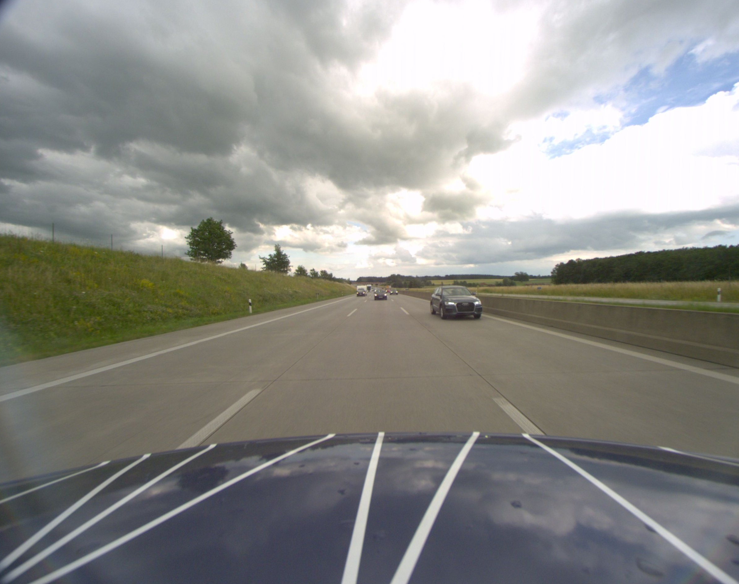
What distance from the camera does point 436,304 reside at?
16044 millimetres

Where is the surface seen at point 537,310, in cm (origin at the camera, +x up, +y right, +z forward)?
(-71, 659, 1066)

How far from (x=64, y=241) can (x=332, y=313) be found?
18253mm

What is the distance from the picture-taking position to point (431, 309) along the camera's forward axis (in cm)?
1628

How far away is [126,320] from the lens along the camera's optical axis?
14.5 metres

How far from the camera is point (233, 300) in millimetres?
25772

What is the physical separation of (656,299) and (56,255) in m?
44.3

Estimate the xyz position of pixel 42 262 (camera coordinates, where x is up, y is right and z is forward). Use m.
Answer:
(1.58, -17.64, 16.10)

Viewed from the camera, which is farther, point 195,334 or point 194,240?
point 194,240

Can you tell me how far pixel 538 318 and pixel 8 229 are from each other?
28.4 meters

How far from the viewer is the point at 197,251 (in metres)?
41.4

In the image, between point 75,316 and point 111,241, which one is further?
point 111,241

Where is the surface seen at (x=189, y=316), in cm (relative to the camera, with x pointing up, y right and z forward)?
(-152, -1120, 1819)

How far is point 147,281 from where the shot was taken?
1947 centimetres

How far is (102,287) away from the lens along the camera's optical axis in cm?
1676

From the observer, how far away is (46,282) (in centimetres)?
1453

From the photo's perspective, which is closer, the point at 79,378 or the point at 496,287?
the point at 79,378

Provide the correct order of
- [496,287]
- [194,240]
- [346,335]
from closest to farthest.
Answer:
[346,335]
[194,240]
[496,287]

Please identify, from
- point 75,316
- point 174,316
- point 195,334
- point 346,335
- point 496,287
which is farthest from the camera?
point 496,287

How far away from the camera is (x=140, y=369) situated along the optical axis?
6.61 metres

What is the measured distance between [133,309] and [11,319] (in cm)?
526

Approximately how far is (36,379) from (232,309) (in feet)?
58.2

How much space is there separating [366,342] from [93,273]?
19.1m
